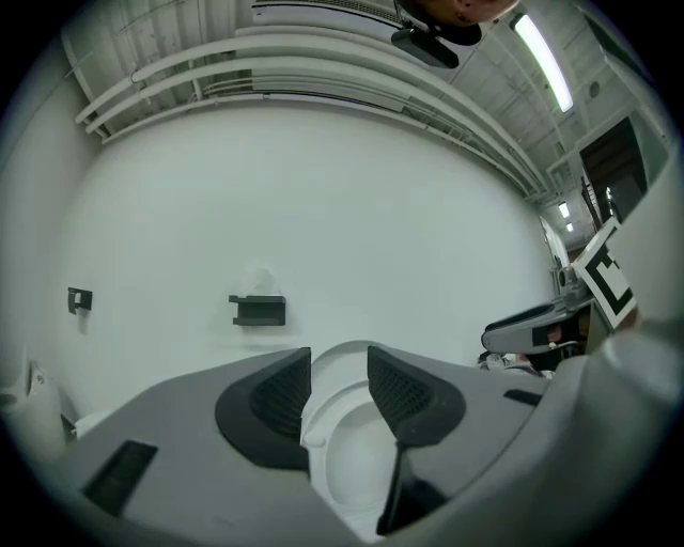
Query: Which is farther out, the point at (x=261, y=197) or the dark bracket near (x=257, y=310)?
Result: the point at (x=261, y=197)
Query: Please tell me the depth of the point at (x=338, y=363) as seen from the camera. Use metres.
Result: 0.383 metres
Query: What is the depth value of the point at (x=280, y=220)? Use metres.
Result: 0.634 metres
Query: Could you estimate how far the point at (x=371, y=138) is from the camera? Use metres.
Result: 0.938 metres
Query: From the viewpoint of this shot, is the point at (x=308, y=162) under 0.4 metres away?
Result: nope
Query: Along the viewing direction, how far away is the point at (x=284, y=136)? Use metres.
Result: 0.771 metres
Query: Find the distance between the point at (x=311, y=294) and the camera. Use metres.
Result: 0.590 metres
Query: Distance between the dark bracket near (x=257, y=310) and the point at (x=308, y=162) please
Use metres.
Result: 0.758 metres
